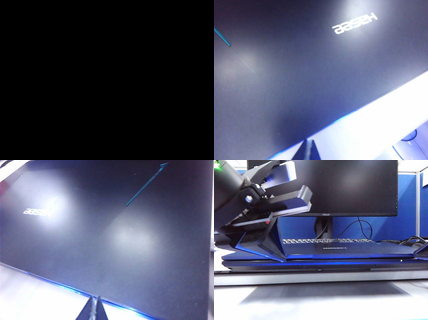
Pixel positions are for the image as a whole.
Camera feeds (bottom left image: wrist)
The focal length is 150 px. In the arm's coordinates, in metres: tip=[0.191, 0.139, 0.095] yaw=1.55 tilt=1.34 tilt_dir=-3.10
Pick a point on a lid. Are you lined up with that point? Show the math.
Lid: pixel (117, 233)
Where the gripper would land if lowered straight down: (96, 301)
Gap right in the picture ~ 0.015 m
Gap up in the picture ~ 0.057 m
Picture right, in the arm's axes = (cos(yaw), sin(yaw)) = (cos(1.55), sin(1.55)) = (0.021, 1.000)
Picture up, in the arm's axes = (-sin(yaw), cos(yaw)) = (-1.000, 0.021)
Move = gap right * picture right + gap up * picture up = 0.015 * (0.021, 1.000) + 0.057 * (-1.000, 0.021) = (-0.057, 0.016) m
Goal = tip + move = (0.191, 0.139) + (-0.057, 0.016) = (0.134, 0.155) m
Distance to move = sqrt((-0.057)**2 + 0.016**2) = 0.059 m
Lined up (within 0.02 m)? 0.059 >= 0.02, so no
